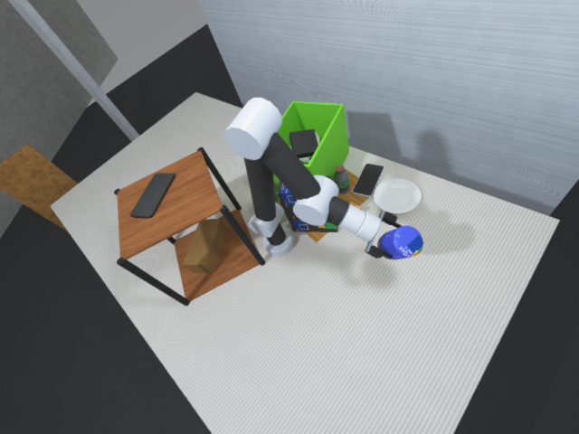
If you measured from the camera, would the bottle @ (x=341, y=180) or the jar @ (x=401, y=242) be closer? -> The jar is nearer.
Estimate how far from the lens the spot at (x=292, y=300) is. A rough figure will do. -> I'd say 34 inches.
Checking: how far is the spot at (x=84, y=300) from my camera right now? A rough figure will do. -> Maybe 85 inches.
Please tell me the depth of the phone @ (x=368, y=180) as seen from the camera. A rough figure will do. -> 41 inches or so.
